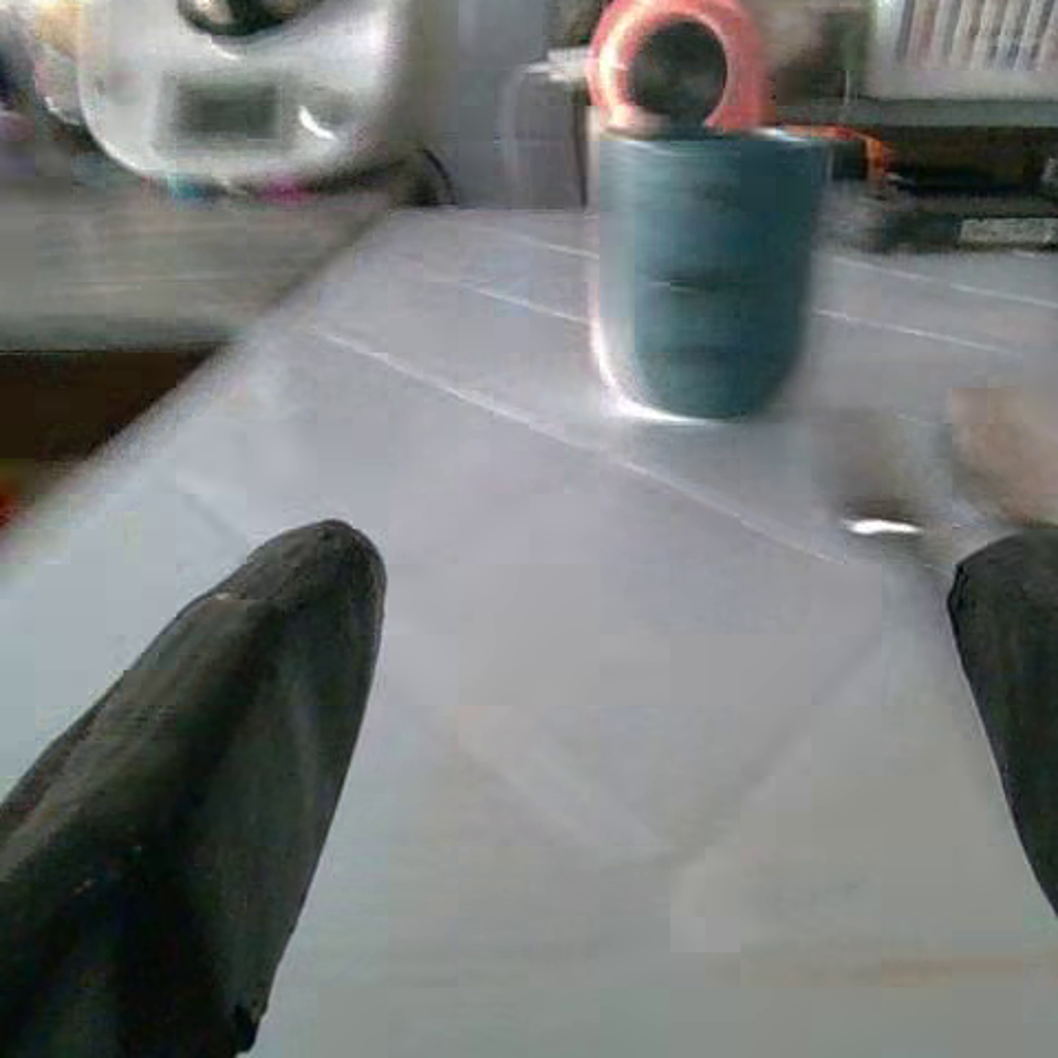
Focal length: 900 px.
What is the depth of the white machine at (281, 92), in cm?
81.2
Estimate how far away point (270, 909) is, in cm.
7.1
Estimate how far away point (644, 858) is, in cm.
14.3
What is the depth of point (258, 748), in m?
0.07
